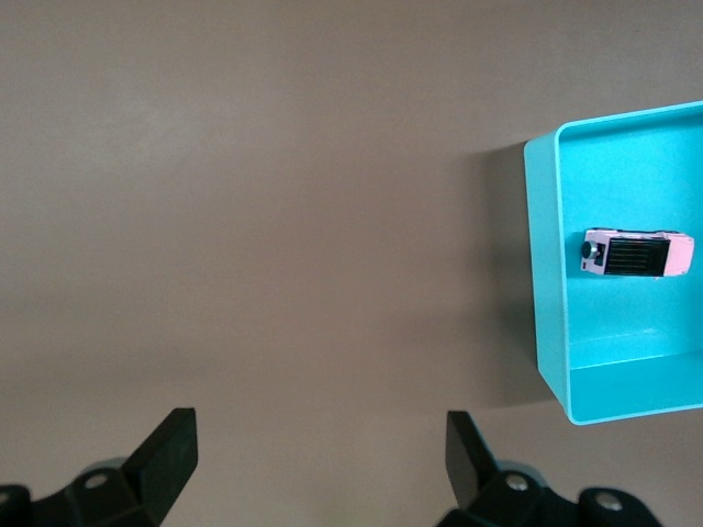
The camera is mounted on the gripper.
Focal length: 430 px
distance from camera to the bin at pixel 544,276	49 centimetres
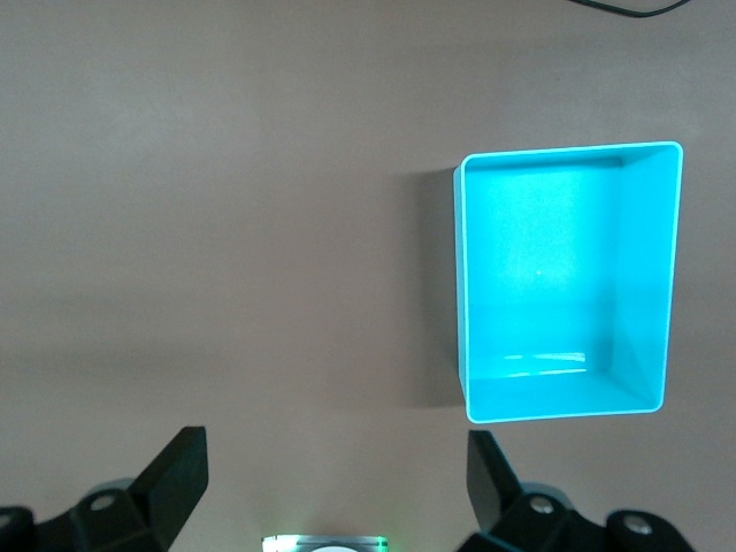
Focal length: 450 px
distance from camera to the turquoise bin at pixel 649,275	54 centimetres
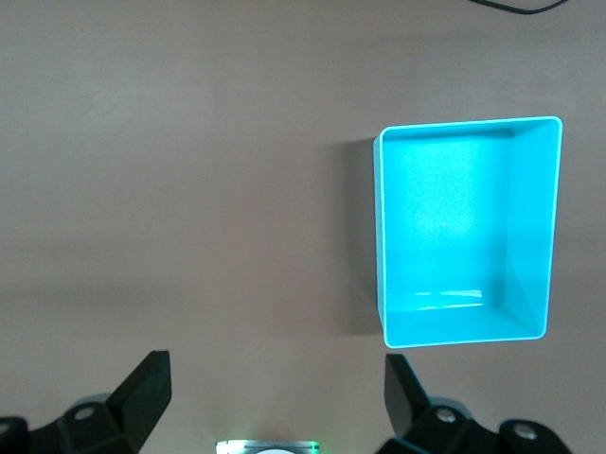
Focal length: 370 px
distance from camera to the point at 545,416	69 centimetres
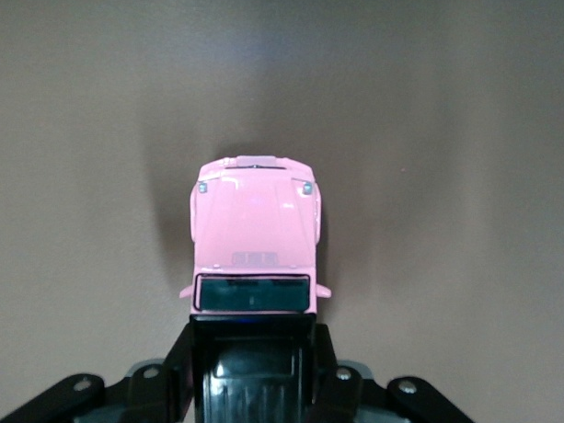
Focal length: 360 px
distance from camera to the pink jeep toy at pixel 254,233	13 centimetres
